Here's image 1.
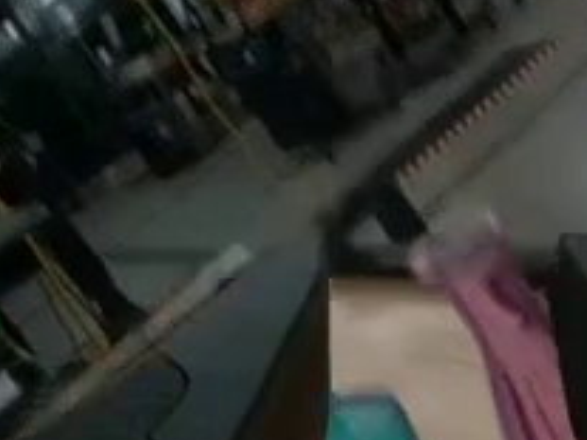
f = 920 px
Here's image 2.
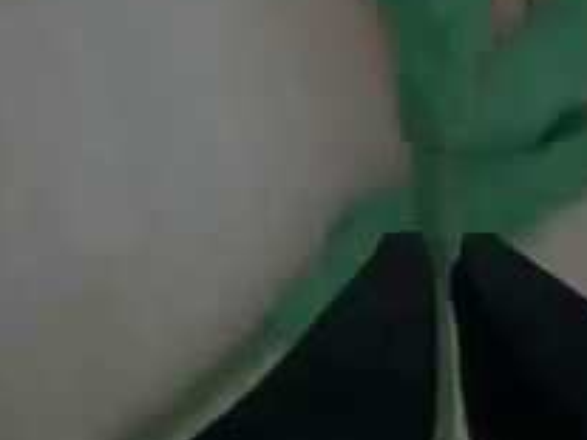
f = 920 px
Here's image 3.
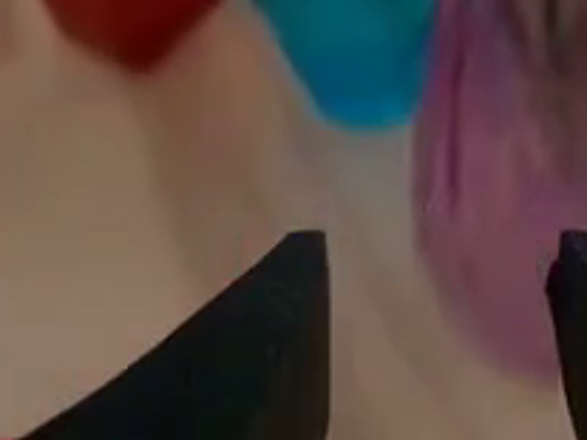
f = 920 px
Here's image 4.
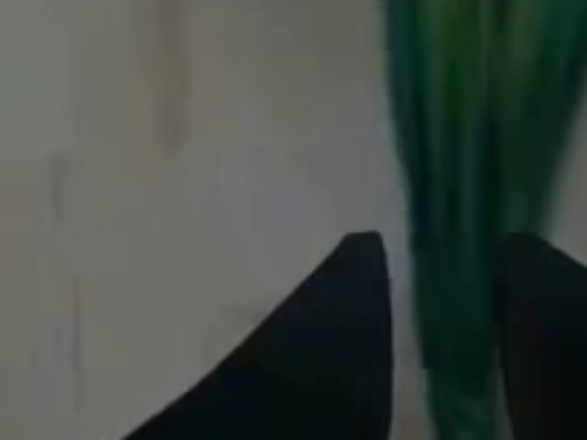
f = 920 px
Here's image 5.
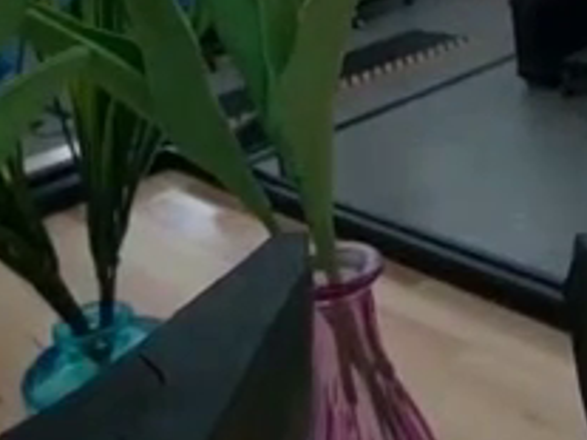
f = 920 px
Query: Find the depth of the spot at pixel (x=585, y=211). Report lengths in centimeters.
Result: 235 centimeters
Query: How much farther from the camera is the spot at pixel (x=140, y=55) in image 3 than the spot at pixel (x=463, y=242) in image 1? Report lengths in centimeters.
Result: 6 centimeters
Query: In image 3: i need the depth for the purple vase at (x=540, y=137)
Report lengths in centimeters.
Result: 18 centimeters
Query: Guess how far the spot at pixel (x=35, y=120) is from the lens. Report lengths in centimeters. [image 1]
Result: 535 centimeters
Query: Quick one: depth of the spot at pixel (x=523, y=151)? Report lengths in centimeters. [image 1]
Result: 308 centimeters
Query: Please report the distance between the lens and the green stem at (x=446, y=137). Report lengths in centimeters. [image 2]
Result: 16 centimeters
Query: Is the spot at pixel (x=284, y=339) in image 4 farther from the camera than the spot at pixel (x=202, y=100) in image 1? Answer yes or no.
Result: no
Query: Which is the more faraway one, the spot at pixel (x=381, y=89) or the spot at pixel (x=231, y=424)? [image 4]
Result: the spot at pixel (x=381, y=89)
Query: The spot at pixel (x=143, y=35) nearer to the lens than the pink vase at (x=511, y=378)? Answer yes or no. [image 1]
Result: no
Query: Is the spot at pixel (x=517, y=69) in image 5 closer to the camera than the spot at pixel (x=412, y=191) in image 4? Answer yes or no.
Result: no
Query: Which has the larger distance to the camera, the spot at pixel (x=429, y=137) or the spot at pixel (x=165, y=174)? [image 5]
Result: the spot at pixel (x=429, y=137)
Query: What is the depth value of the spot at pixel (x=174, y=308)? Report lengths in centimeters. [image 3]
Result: 27 centimeters
